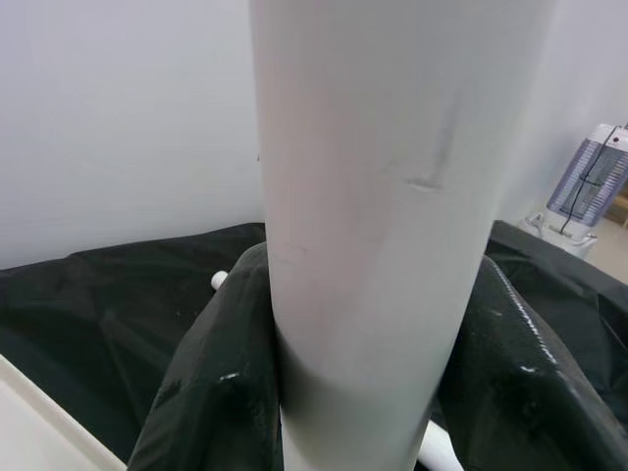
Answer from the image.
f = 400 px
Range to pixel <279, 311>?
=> 0.064 m from the camera.
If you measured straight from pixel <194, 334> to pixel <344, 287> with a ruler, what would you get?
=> Looks like 0.025 m.
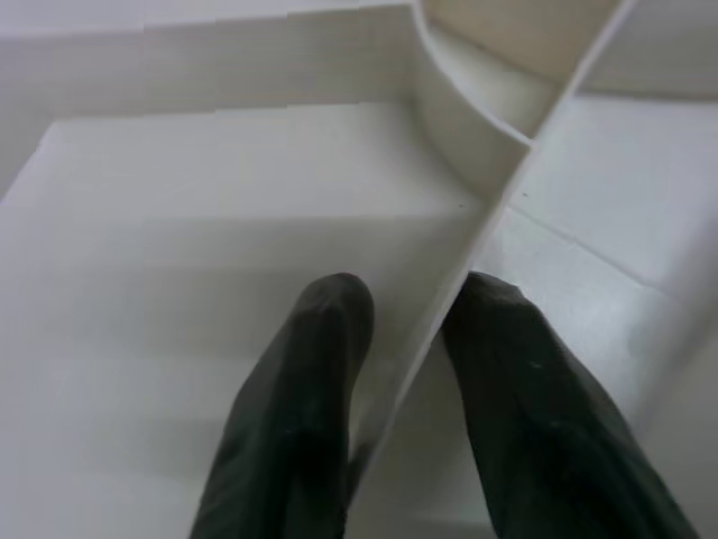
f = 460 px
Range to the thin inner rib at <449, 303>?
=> 0.084 m from the camera.
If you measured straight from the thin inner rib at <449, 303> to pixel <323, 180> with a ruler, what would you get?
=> Looks like 0.057 m.
